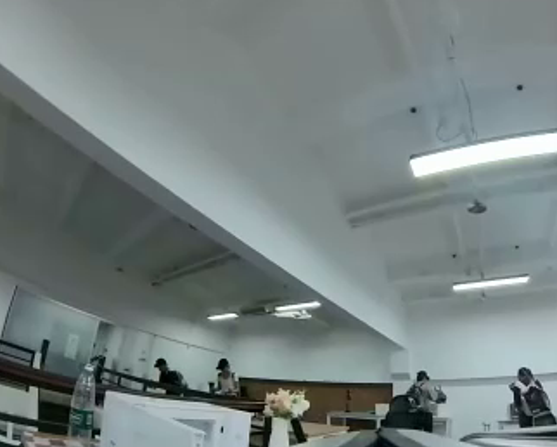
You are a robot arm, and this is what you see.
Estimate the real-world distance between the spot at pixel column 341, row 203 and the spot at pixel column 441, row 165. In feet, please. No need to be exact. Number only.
6

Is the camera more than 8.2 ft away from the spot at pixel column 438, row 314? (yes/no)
yes

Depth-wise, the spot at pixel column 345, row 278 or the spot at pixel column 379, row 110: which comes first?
spot at pixel column 379, row 110

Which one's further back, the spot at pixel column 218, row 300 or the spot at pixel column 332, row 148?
spot at pixel column 218, row 300

